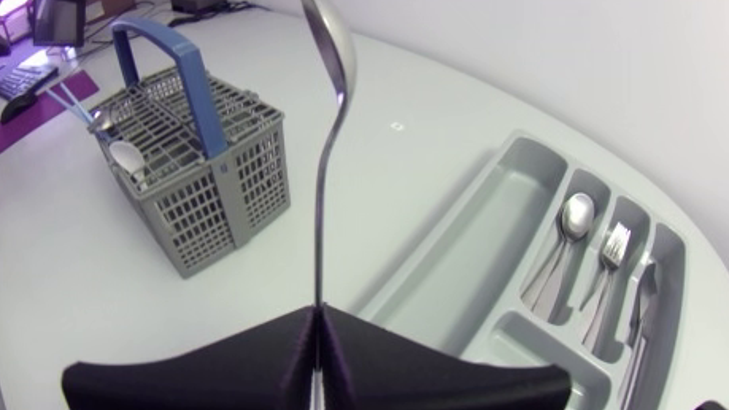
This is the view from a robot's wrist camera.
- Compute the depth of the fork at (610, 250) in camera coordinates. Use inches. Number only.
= 13.9
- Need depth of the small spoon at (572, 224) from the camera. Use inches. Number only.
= 14.8
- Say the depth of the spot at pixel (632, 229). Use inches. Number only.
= 14.1
